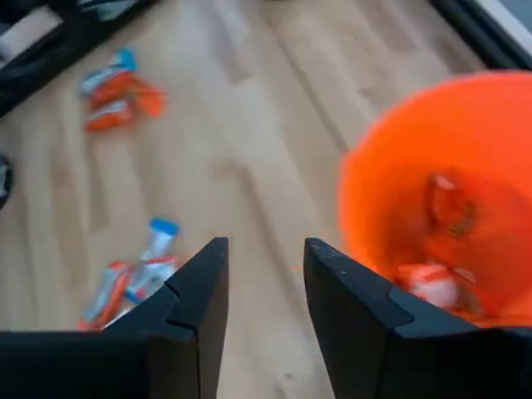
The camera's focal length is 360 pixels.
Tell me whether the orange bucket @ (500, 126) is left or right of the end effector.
For alignment with the orange bucket @ (500, 126), the direction of travel is right.
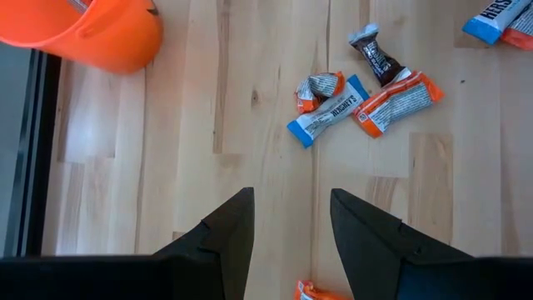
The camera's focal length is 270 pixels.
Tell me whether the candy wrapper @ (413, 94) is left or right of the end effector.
For alignment with the candy wrapper @ (413, 94), the direction of travel is right.
